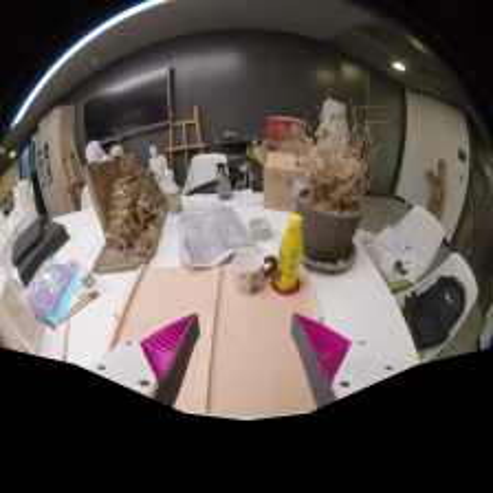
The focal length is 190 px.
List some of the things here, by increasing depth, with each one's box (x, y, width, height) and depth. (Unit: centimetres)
- wooden board: [110, 266, 209, 152], 38.1 cm
- yellow bottle: [275, 213, 29, 78], 45.2 cm
- gray plant pot: [297, 196, 64, 66], 53.9 cm
- patterned ceramic mug: [233, 251, 44, 44], 57.6 cm
- brown relief sculpture: [86, 154, 81, 119], 67.3 cm
- newspaper: [178, 207, 82, 59], 74.0 cm
- cardboard box: [253, 143, 60, 68], 80.9 cm
- white chair: [183, 154, 44, 40], 175.4 cm

